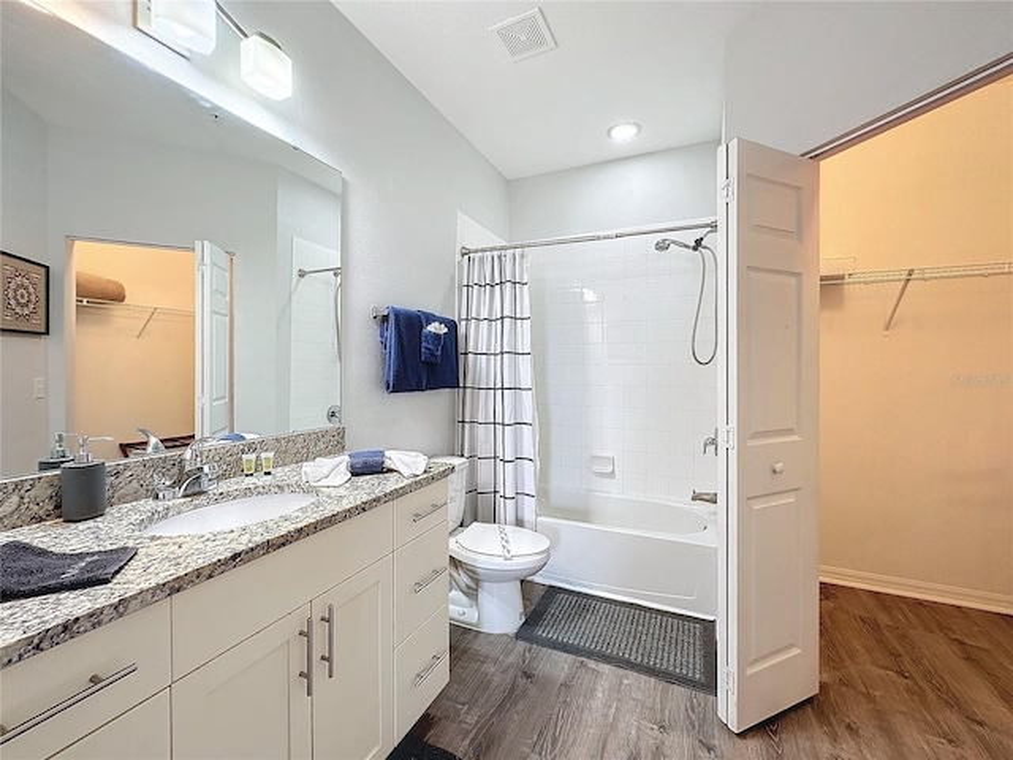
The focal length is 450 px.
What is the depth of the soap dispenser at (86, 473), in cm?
100.7
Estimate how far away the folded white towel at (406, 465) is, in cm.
153.2
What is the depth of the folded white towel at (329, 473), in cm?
139.6
